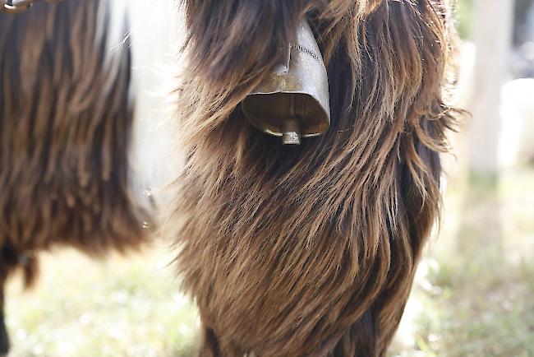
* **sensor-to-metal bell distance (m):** 1.080
